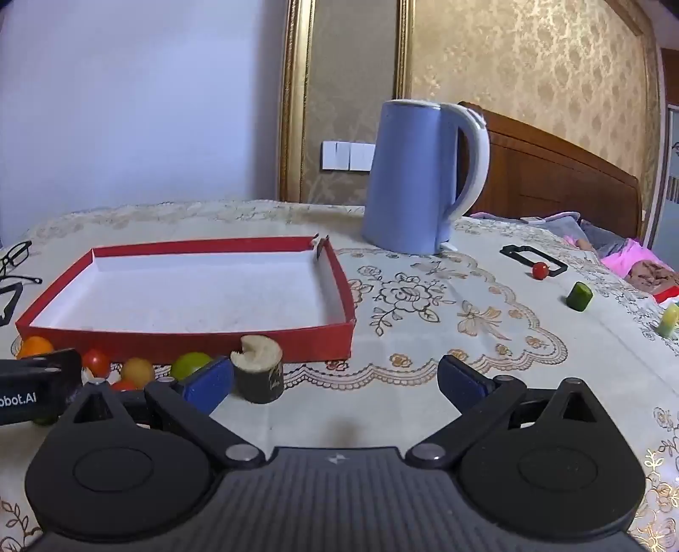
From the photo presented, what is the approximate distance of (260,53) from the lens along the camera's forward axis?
0.795 meters

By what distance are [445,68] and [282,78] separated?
598mm

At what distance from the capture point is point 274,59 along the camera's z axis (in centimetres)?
81.5

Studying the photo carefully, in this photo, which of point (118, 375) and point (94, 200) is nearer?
point (118, 375)

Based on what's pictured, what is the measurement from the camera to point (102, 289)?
0.306 meters

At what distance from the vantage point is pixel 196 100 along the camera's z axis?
31.87 inches

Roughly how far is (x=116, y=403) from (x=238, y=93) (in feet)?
3.358

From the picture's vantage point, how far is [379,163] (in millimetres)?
453

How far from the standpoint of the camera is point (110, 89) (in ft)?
2.289

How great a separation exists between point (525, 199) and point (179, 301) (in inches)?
50.45

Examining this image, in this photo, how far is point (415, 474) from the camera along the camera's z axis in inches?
1.95

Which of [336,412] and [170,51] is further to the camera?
[170,51]

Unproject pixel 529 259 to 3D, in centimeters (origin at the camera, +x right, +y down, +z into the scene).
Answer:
(35.0, -4.2, 49.4)

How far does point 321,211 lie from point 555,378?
20.88 inches

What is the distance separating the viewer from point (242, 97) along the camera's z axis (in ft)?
2.775

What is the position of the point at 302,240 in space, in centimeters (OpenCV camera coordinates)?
(-4.0, -5.3, 38.9)

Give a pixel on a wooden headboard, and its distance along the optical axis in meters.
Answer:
[552, 170], 1.104 meters

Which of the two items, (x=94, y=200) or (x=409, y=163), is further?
(x=94, y=200)
